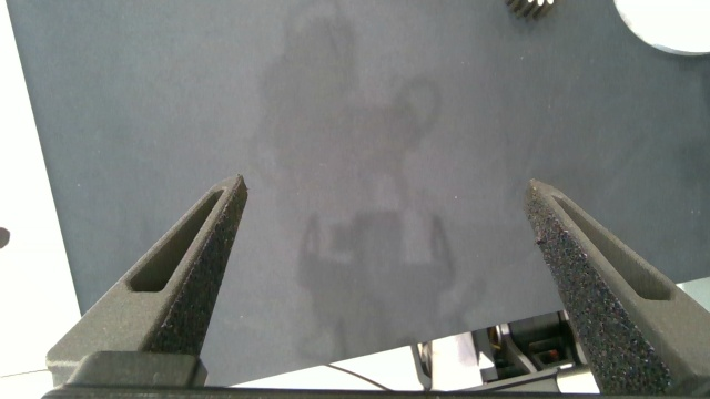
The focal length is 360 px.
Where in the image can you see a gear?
(533, 6)

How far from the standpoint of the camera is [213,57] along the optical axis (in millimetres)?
320

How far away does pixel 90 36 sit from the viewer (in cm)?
32.3

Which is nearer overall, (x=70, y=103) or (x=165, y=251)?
(x=165, y=251)

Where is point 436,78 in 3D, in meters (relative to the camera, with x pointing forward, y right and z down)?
(0.316, 0.072, -0.107)

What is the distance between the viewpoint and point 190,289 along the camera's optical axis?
8.1 centimetres

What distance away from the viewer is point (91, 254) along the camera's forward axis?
321 mm

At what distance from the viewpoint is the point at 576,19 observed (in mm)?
313

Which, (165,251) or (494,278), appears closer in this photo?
(165,251)

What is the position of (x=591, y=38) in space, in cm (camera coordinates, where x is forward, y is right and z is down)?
(31.2, 20.8, -14.1)

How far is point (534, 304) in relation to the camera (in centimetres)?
31.2

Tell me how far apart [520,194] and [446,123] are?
90 mm

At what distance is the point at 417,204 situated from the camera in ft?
1.036

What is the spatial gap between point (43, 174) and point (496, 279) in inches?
16.40

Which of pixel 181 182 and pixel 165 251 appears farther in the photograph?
pixel 181 182

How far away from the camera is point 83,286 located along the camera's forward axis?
32.1 cm

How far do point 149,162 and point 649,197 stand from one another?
0.443m

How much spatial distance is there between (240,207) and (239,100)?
0.228 metres
